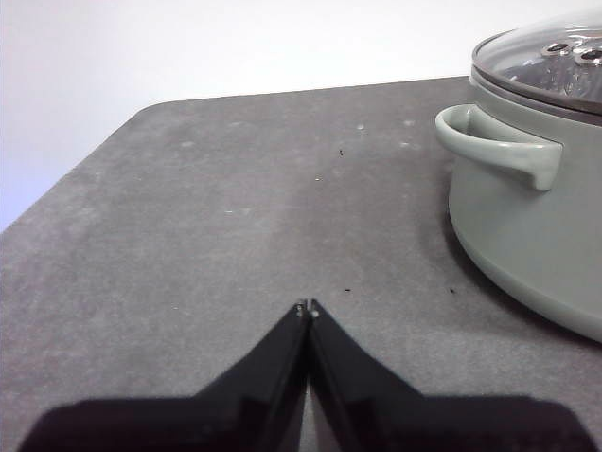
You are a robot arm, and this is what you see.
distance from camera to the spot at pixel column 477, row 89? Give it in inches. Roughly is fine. 10 in
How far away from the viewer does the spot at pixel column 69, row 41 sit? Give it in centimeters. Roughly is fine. 70 cm
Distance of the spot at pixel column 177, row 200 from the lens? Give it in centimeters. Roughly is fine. 45 cm
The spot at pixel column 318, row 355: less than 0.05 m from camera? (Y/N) N
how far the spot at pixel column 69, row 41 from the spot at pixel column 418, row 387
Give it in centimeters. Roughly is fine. 74 cm
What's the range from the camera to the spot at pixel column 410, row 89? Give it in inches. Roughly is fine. 27 in
